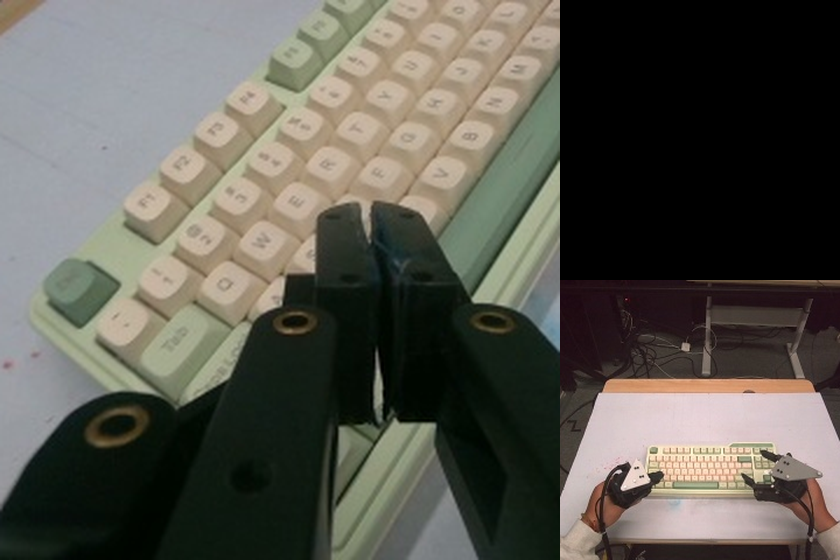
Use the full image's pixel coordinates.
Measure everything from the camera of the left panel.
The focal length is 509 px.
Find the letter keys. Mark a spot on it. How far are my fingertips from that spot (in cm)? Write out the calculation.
Where the fingertips would meet: at (361, 258), depth ≈ 10.8 cm
Letter keys: at (357, 129), depth ≈ 18.6 cm
Forward = object depth − fingertip depth = 18.6 − 10.8 = 7.8 cm
Right of the fingertips ≈ 0.2 cm
Down from the fingertips ≈ -5.1 cm
Distance = √(forward² + right² + down²) = √(7.8² + 0.2² + (-5.1)²) = 9.3 cm
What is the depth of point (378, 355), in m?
0.095
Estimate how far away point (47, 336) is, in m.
0.170
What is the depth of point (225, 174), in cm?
19.3
